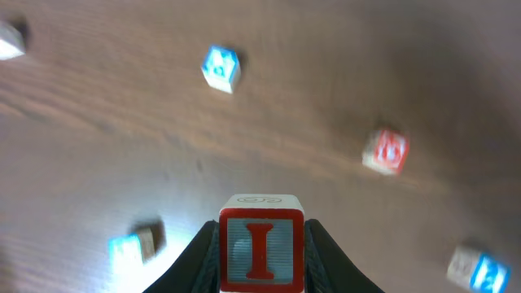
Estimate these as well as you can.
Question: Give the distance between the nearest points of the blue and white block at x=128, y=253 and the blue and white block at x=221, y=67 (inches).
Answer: 6.6

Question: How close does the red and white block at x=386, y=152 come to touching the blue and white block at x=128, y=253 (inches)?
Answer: 9.2

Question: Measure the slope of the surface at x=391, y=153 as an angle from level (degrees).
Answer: 1

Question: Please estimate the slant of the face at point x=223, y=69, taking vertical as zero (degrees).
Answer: 90

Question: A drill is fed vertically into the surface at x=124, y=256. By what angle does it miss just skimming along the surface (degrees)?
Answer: 87

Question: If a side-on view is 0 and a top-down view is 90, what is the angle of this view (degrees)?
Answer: 82

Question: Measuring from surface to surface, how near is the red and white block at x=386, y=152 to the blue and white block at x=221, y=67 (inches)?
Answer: 6.0

